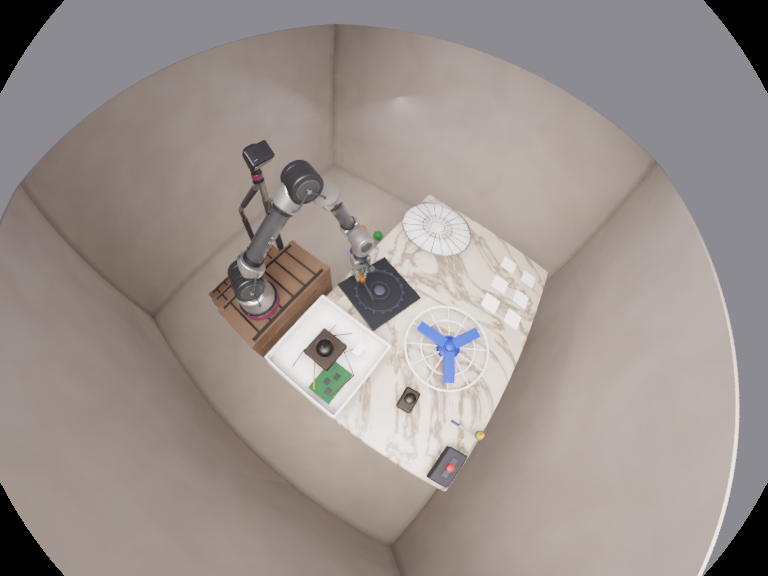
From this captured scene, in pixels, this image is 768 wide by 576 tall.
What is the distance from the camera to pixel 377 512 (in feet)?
4.204

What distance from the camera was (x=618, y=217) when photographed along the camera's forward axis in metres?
1.223

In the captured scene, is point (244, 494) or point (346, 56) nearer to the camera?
point (244, 494)

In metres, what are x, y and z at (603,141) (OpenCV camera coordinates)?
(1.422, -0.949, 1.056)

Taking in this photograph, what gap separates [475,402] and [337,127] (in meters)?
2.755

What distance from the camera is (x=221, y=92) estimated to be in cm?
119.1

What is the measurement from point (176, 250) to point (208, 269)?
1.270 feet

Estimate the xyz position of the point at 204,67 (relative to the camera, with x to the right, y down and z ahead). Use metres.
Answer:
(-1.159, -1.424, 0.943)

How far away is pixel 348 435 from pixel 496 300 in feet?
4.177

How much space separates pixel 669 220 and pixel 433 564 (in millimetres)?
1994

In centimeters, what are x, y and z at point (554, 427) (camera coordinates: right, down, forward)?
(76.1, 62.3, 86.5)

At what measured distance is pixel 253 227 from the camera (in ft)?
7.516

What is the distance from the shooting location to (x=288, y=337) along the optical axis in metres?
1.052

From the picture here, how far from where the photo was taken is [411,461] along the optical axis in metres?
0.877

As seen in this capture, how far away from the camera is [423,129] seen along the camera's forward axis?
6.182 feet

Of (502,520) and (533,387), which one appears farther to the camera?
(533,387)

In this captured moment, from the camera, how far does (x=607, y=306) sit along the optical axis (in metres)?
0.989

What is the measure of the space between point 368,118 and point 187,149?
161.3 cm

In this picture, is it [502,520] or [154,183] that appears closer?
[502,520]

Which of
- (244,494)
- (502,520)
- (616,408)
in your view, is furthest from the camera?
(244,494)

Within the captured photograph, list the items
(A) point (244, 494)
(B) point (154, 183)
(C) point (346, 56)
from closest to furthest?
(A) point (244, 494), (B) point (154, 183), (C) point (346, 56)

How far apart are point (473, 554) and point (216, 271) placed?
8.727 feet

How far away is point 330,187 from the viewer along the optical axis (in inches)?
29.47
